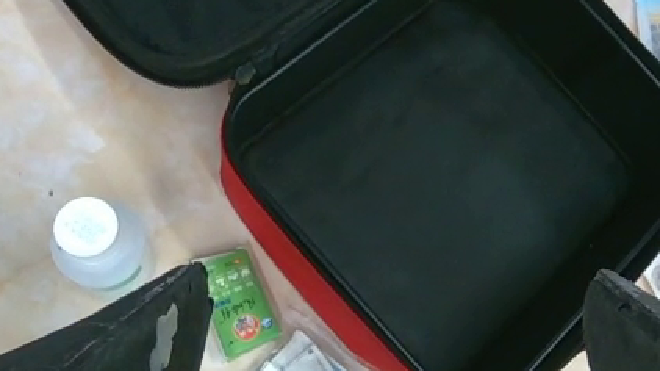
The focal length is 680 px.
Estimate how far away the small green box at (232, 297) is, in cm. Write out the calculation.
Real size ≈ 5.9 cm
Endpoints: (215, 255), (254, 348)
Size in the image = √((254 − 215)² + (348 − 255)²) = 101 px
Depth = focal length × real size ÷ size in the image = 680 × 5.9 ÷ 101 = 39.7 cm
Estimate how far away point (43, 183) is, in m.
0.41
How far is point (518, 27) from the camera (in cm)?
49.0
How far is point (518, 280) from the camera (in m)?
0.46
